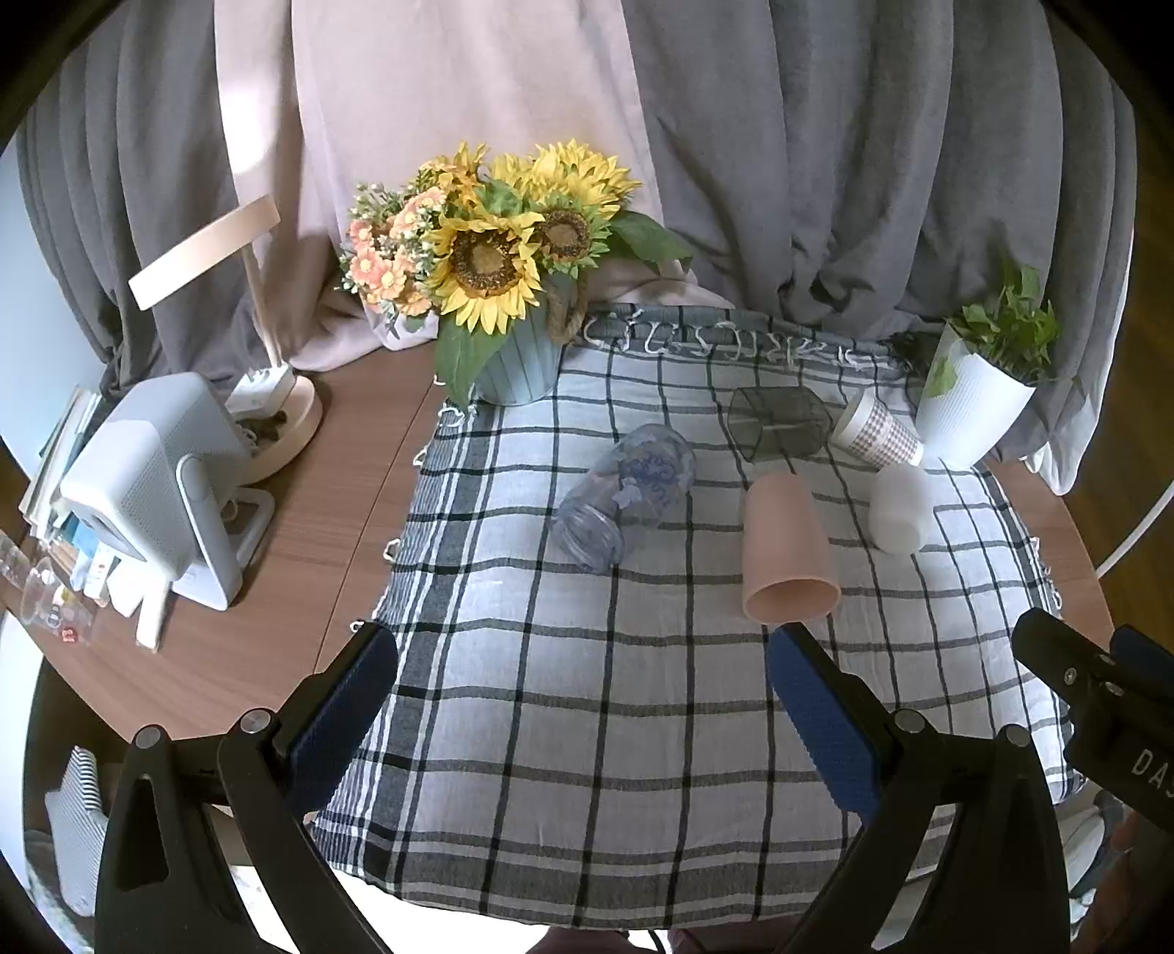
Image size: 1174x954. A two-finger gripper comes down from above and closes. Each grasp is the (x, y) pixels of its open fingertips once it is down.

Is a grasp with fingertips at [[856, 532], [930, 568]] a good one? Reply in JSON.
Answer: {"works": false, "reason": "slips"}

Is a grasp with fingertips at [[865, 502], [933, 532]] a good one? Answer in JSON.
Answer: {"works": true}

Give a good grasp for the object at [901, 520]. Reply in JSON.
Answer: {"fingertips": [[864, 493], [935, 528]]}

